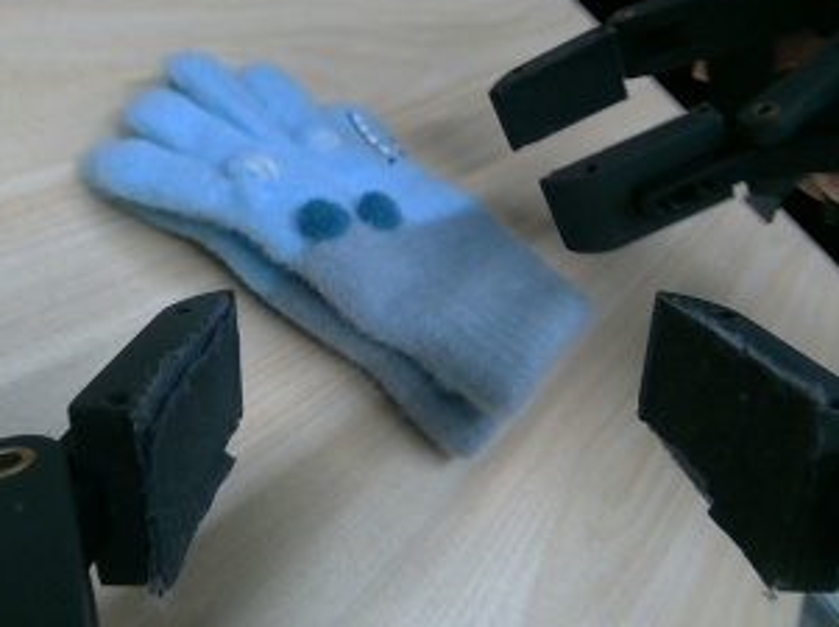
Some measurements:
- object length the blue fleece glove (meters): 0.126
